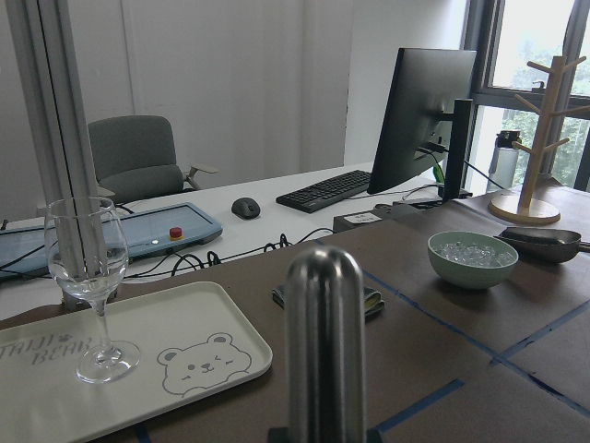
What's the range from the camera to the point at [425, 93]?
approx. 39.5 in

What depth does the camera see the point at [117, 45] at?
approx. 88.5 in

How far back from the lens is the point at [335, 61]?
approx. 90.7 in

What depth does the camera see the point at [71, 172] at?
approx. 21.2 in

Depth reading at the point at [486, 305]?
approx. 24.8 in

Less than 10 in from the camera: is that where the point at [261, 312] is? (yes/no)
no

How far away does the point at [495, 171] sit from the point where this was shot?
approx. 50.1 in

